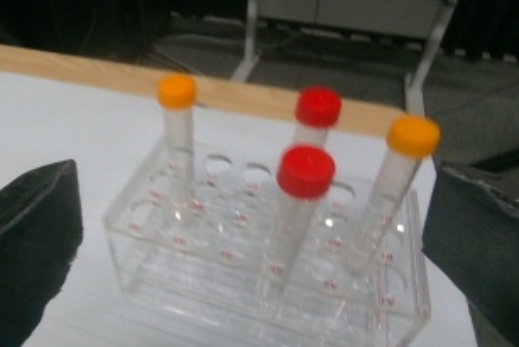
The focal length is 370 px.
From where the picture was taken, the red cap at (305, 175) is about 13cm away.
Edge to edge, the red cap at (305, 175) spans 2cm.
